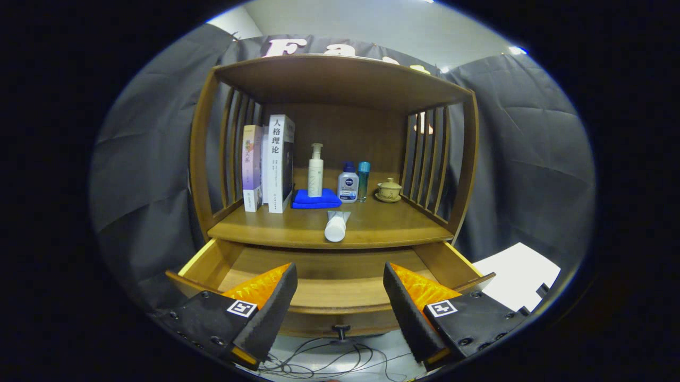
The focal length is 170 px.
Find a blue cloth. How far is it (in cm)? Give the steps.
Location: (326, 200)
Edges: (294, 199), (338, 197)
Apparent span = sqrt((338 - 294)^2 + (199 - 197)^2) = 44 px
Actual span: about 12.1 cm
Depth = focal length * actual span / apparent span = 170 * 12.1 / 44 = 46.8 cm
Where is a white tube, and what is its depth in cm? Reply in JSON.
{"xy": [336, 227], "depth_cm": 29.0}
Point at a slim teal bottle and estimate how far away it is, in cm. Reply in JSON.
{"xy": [364, 166], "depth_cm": 52.5}
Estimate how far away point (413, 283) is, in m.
0.10
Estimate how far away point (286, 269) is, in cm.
12.9
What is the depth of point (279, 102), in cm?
48.8
